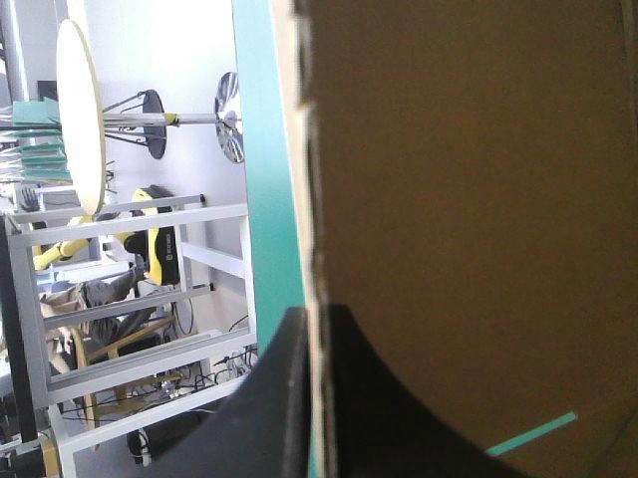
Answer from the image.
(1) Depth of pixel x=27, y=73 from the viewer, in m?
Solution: 4.090 m
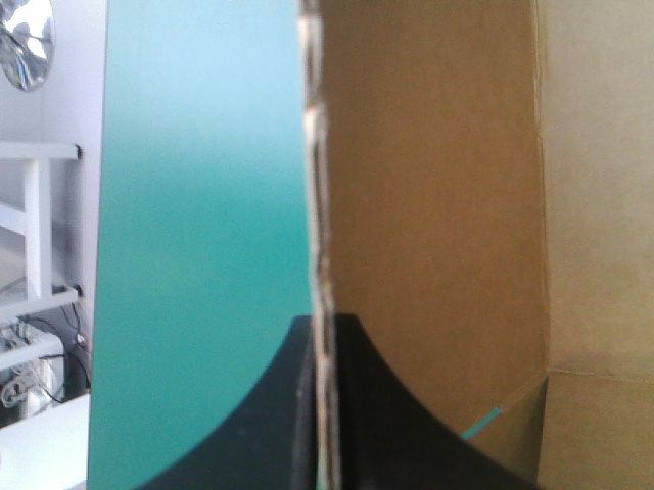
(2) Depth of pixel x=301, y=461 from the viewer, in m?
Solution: 0.063 m
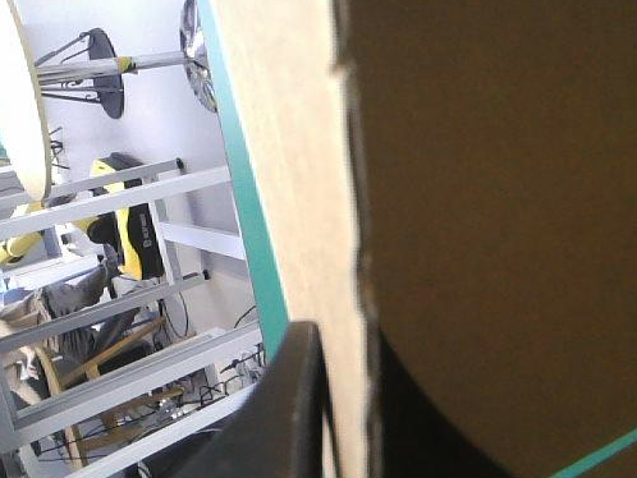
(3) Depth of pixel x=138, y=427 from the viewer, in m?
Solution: 3.567 m
